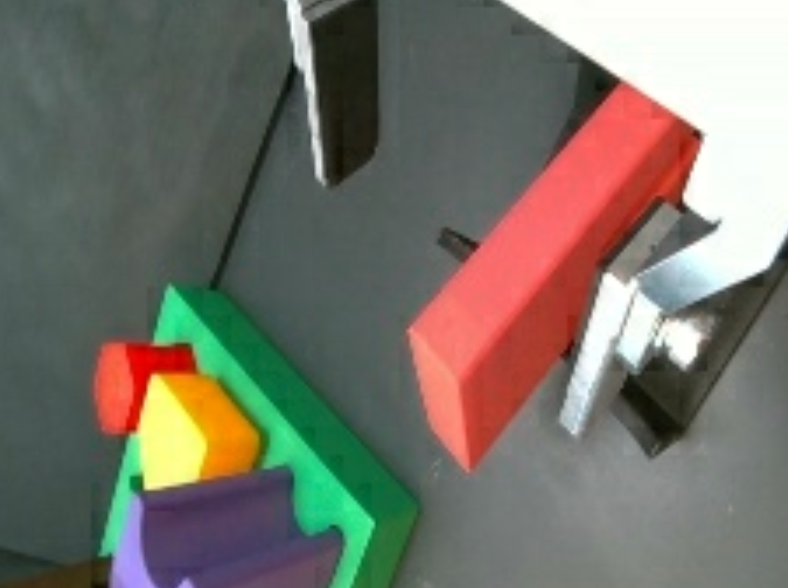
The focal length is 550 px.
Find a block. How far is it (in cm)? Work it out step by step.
Position in the image: (190, 428)
Edge pixels: (142, 433), (249, 420)
Size in the image = sqrt((249 - 142)^2 + (433 - 420)^2) = 108 px
Physical size ≈ 6.7 cm
Distance = focal length * physical size / size in the image = 550 * 6.7 / 108 = 34.1 cm
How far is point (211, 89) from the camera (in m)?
0.404
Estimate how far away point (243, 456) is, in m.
0.341
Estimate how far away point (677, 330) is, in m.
0.254
